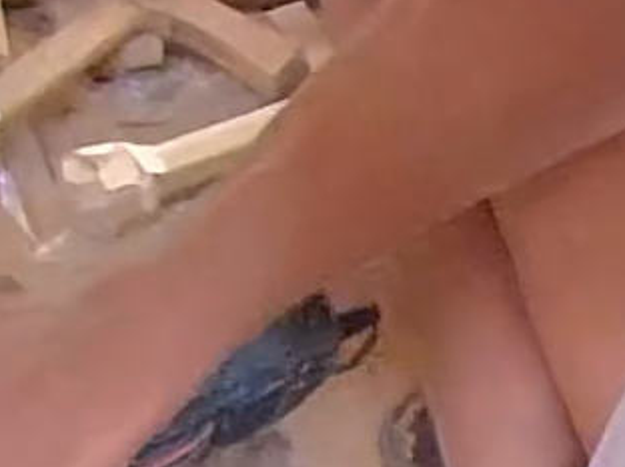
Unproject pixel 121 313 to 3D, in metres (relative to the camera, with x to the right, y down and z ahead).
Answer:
(-0.055, 0.023, 0.347)

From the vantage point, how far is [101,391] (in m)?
0.345

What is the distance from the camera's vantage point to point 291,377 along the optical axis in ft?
1.422

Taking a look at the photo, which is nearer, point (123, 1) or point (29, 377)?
point (29, 377)

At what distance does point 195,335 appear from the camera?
350mm

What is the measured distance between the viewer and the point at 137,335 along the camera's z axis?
34.8 centimetres

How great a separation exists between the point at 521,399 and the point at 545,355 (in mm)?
19

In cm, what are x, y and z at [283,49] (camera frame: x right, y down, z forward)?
(-1.9, -12.3, 79.8)

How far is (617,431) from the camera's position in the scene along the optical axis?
1.297ft

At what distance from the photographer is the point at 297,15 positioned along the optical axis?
87.5 centimetres

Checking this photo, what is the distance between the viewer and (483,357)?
44.4 cm

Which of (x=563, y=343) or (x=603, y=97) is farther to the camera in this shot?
(x=563, y=343)

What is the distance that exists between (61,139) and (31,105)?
4.2 centimetres

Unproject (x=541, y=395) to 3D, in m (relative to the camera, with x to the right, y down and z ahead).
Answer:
(0.084, 0.059, 0.447)

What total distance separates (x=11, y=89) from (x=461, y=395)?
0.477 m

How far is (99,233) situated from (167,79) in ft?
0.571

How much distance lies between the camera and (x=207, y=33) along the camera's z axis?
818 millimetres

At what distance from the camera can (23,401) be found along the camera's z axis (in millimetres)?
344

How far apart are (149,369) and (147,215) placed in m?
0.406

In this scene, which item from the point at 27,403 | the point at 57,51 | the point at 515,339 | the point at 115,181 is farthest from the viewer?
the point at 57,51

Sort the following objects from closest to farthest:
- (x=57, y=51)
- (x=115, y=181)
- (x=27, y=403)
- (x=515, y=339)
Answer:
1. (x=27, y=403)
2. (x=515, y=339)
3. (x=115, y=181)
4. (x=57, y=51)

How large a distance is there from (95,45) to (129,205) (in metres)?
0.161

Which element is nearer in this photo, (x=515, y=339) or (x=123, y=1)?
(x=515, y=339)
